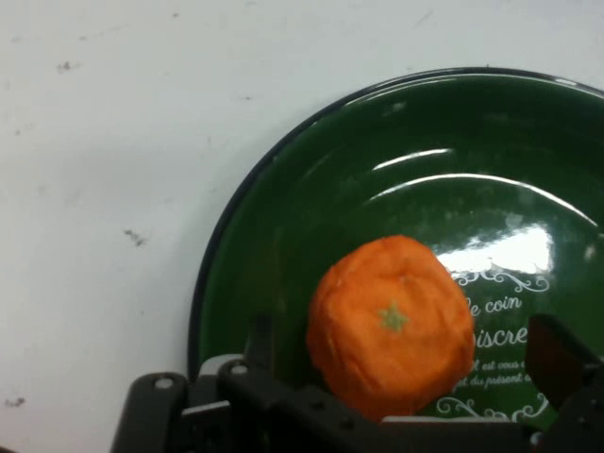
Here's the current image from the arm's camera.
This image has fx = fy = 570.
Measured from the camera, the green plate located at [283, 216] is 24 cm away.
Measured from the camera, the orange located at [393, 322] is 19 cm away.
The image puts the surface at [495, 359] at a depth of 23 cm.
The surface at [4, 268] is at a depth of 25 cm.
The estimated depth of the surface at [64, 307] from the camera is 24 cm.
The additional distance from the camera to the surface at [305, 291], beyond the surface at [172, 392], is 12 cm.
